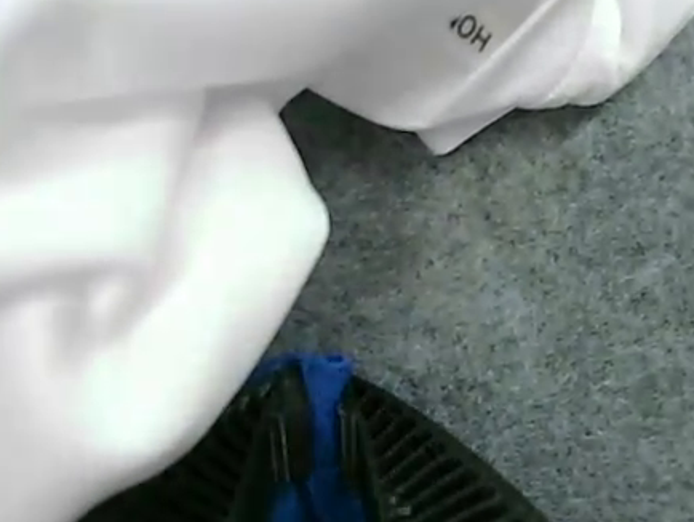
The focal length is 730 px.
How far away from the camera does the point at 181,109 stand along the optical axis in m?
0.083

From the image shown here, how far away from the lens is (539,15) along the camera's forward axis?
11.3cm

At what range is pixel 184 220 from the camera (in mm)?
85

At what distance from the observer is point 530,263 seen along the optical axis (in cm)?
14.1

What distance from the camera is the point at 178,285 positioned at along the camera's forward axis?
0.084 metres

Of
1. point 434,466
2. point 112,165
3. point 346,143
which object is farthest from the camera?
point 346,143

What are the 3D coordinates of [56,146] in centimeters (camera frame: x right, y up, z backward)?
(-2.9, 1.2, -7.4)

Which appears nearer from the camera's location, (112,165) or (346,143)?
(112,165)

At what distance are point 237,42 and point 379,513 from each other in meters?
0.060

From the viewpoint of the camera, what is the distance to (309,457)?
0.122 metres

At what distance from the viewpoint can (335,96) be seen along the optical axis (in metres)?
0.118

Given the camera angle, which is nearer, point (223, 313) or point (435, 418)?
point (223, 313)

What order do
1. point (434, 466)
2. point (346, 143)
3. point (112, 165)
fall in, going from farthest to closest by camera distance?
point (346, 143) > point (434, 466) > point (112, 165)

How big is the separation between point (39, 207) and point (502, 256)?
0.298 feet

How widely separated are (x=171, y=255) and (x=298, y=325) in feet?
0.177

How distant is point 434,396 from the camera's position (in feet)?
0.458

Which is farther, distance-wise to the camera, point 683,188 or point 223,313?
point 683,188

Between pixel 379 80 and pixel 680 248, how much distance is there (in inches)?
2.90

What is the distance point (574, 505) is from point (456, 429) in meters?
0.030

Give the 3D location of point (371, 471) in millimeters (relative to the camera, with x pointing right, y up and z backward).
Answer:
(3, -30, -102)

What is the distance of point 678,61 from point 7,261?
0.420 ft

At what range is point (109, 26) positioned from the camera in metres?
0.072

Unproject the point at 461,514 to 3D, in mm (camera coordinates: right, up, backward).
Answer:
(15, -32, -92)
